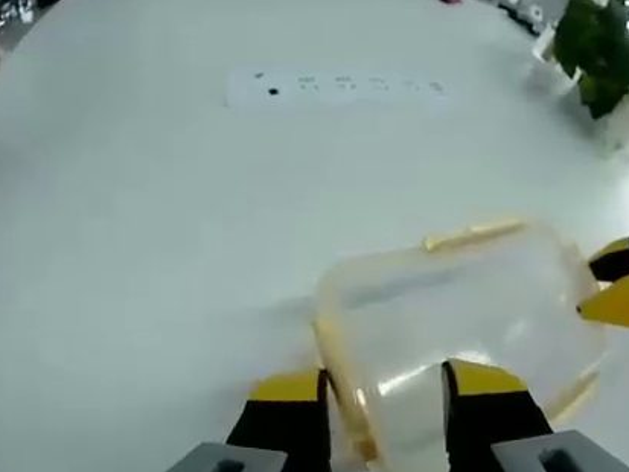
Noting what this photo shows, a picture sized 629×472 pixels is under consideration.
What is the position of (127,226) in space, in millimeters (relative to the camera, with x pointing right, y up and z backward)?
(-139, 5, -209)

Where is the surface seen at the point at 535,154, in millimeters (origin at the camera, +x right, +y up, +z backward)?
(272, 102, -327)

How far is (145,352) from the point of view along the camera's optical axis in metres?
0.170

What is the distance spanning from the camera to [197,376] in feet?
0.556

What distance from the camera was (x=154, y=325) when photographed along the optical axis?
0.181 meters

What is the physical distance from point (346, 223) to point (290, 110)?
12.9 cm

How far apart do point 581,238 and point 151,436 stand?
425mm

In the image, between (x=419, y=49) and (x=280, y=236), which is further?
(x=419, y=49)

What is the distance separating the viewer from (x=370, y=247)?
0.228 metres

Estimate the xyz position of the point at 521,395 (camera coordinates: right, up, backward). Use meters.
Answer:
(0.056, -0.048, -0.070)

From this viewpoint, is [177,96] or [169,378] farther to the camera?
[177,96]

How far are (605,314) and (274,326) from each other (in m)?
0.191

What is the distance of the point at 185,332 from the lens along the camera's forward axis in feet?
0.596

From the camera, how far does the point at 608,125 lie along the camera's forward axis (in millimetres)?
351

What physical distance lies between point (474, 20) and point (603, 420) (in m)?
0.831

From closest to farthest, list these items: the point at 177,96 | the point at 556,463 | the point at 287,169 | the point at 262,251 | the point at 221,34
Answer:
the point at 556,463 → the point at 262,251 → the point at 287,169 → the point at 177,96 → the point at 221,34

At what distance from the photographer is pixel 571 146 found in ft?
1.190

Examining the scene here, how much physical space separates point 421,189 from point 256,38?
0.287 metres

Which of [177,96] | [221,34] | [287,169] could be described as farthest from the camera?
[221,34]

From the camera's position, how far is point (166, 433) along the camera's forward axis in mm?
149

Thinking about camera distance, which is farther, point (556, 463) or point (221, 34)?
point (221, 34)

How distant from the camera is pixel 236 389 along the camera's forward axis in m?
0.170

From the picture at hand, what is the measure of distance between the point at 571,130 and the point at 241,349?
0.569 metres
